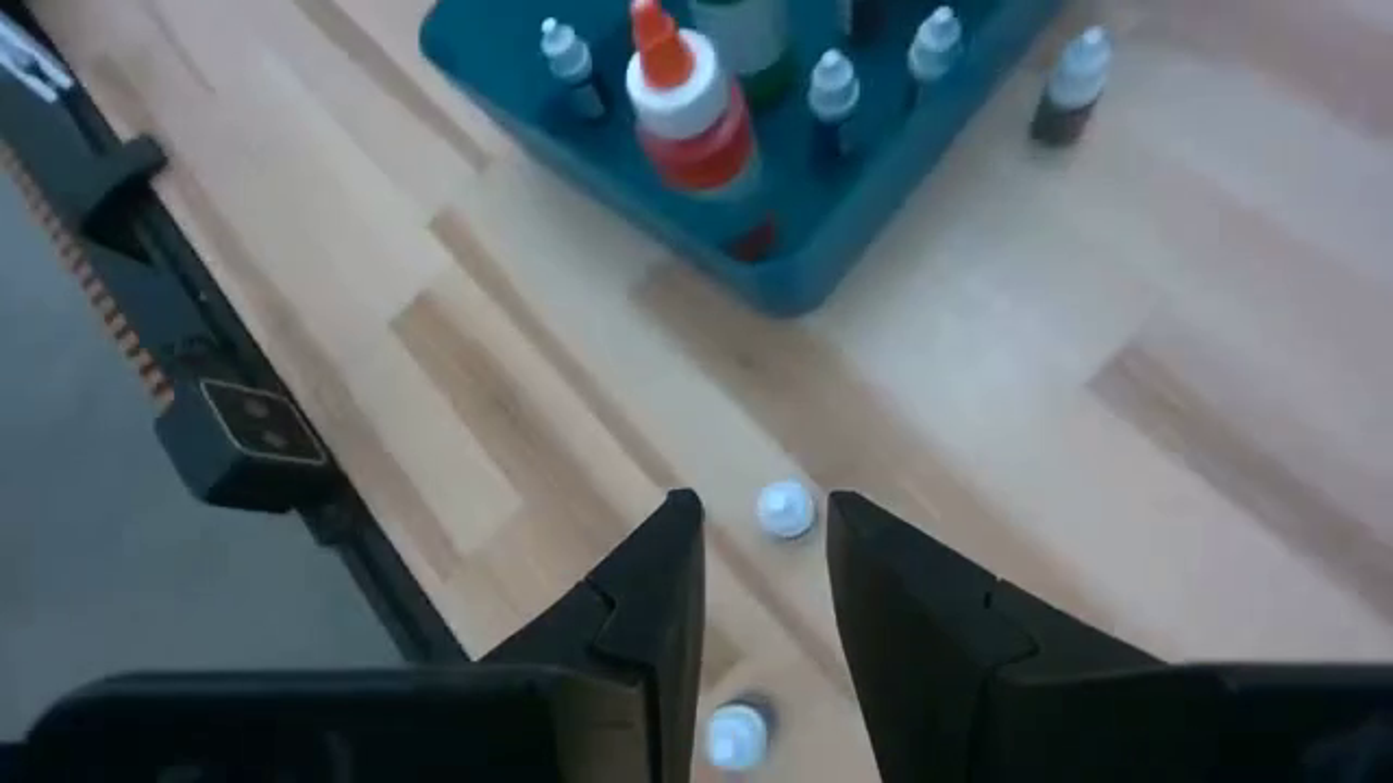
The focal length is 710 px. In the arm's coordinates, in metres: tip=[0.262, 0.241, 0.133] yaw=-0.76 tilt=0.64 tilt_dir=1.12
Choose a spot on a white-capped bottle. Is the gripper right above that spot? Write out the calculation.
White-capped bottle: at (786, 512)
Spot straight below the gripper: (822, 549)
Gap right in the picture ≈ -0.008 m
Gap up in the picture ≈ 0.009 m
Picture right, in the arm's axes = (cos(yaw), sin(yaw)) = (cos(-0.76), sin(-0.76)) = (0.725, -0.689)
Picture up, in the arm's axes = (-sin(yaw), cos(yaw)) = (0.689, 0.725)
Move = gap right * picture right + gap up * picture up = -0.008 * (0.725, -0.689) + 0.009 * (0.689, 0.725) = (0.000, 0.012) m
Goal = tip + move = (0.262, 0.241) + (0.000, 0.012) = (0.262, 0.253) m
Distance to move = sqrt(0.000^2 + 0.012^2) = 0.012 m
Lined up (within 0.02 m)? 0.012 < 0.02, so yes
